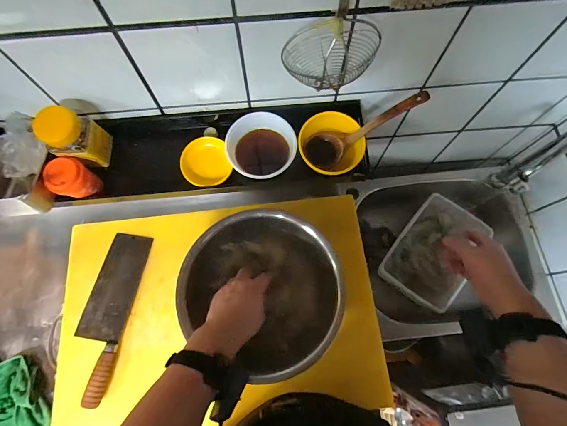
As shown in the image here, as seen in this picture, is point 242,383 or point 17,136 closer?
point 242,383

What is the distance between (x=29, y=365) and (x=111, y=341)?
0.16 metres

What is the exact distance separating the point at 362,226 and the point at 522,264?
0.36 metres

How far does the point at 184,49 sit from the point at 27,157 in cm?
30.5

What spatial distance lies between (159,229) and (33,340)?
0.973 feet

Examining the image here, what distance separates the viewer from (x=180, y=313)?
496mm

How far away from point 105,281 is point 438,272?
719 millimetres

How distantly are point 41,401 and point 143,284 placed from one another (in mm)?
253

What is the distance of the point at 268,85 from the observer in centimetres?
53.6

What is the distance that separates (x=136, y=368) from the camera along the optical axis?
54.6 cm

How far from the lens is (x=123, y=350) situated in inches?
22.03

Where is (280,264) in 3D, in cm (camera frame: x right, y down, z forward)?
(-0.6, 9.6, 58.1)

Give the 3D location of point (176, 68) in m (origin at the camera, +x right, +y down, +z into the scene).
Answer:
(-0.184, -0.248, 0.531)

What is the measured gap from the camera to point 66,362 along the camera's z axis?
545 millimetres

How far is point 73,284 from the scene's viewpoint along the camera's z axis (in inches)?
23.26

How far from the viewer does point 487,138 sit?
71.5 centimetres

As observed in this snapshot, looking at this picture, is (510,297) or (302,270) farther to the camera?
(302,270)

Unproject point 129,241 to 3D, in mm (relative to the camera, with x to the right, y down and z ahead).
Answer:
(-309, 56, 620)

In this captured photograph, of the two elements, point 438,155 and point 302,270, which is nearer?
point 302,270

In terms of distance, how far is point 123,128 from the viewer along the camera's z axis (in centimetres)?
57.7

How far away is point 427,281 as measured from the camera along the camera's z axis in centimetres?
73.1

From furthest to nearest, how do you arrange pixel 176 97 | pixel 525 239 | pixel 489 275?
pixel 525 239, pixel 176 97, pixel 489 275

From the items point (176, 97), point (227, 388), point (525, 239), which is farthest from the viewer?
point (525, 239)
